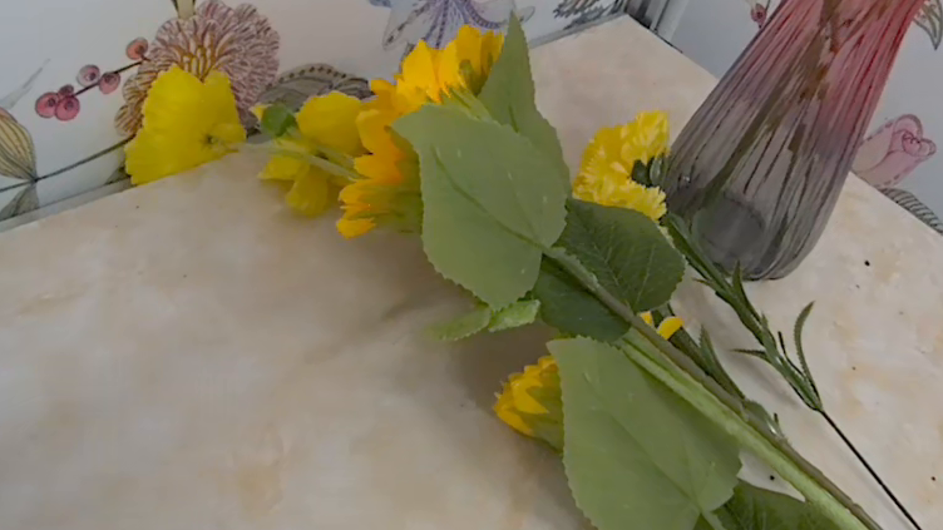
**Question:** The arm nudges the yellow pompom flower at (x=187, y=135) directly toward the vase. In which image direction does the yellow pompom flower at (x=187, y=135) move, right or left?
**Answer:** Right.

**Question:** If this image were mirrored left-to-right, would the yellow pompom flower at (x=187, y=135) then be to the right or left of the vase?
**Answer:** Right.

